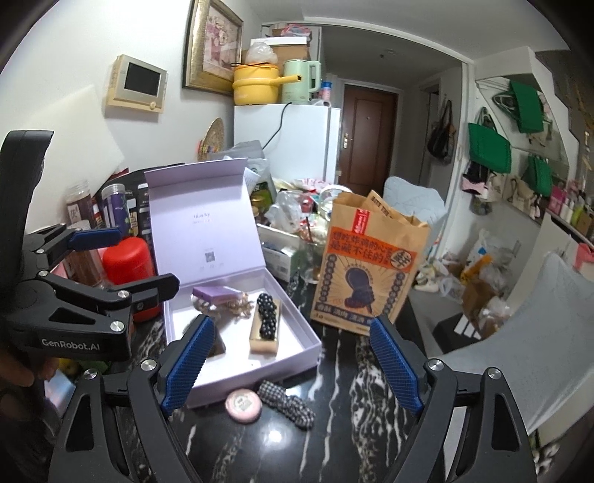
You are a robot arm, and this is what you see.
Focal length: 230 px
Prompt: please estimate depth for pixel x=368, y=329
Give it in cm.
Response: 39.3cm

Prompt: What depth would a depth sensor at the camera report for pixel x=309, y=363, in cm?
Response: 33.6cm

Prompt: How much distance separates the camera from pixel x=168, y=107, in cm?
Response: 58.9cm

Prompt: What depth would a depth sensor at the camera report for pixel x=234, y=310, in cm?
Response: 42.6cm

